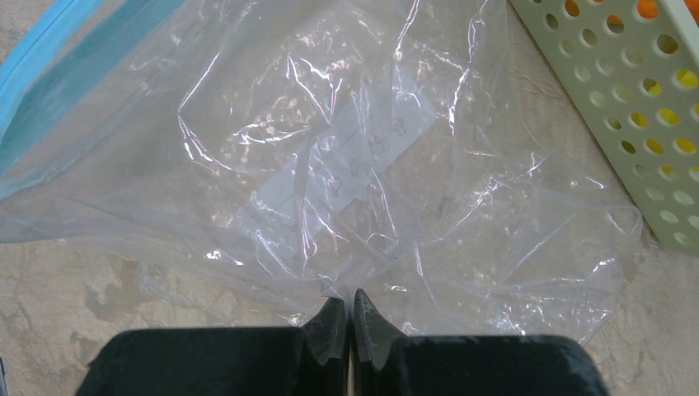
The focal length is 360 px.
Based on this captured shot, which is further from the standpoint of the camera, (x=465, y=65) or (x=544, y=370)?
(x=465, y=65)

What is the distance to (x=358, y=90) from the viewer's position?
19.2cm

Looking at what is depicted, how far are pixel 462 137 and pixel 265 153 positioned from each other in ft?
0.355

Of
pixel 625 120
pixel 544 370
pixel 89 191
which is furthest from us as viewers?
pixel 89 191

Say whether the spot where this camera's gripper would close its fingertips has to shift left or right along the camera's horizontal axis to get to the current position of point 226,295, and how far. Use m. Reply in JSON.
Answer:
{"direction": "left", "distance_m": 0.071}

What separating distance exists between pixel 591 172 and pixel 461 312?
111mm

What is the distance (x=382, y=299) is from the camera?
206 millimetres

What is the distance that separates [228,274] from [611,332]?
23.3 centimetres

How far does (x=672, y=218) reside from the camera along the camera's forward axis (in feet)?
0.602

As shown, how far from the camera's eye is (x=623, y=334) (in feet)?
0.717

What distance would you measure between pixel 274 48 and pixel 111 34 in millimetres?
82

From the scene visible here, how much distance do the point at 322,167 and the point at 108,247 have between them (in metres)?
0.126

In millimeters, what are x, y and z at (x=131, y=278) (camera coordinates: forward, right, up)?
(198, -125, -42)

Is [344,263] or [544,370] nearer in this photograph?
[544,370]

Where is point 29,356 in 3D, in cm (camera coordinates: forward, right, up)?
(20.0, -18.4, -8.7)

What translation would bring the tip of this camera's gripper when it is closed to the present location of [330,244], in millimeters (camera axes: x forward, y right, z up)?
(54, -12, 13)

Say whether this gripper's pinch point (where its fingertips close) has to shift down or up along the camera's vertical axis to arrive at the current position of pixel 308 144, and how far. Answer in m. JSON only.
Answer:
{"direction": "up", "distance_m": 0.067}

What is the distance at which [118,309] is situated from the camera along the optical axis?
19.9 cm

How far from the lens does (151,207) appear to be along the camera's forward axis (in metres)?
0.192

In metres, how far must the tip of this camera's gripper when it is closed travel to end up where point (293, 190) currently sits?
0.073

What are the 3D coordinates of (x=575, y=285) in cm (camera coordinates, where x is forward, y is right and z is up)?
(21.3, 13.2, -4.9)

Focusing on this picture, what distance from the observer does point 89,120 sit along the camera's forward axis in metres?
0.186

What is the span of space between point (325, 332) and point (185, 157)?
0.143 m

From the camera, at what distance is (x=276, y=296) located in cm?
20.3

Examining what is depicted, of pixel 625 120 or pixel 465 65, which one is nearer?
pixel 625 120

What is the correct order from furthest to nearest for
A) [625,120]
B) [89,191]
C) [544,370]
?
[89,191] → [625,120] → [544,370]

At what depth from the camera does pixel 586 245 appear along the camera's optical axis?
210mm
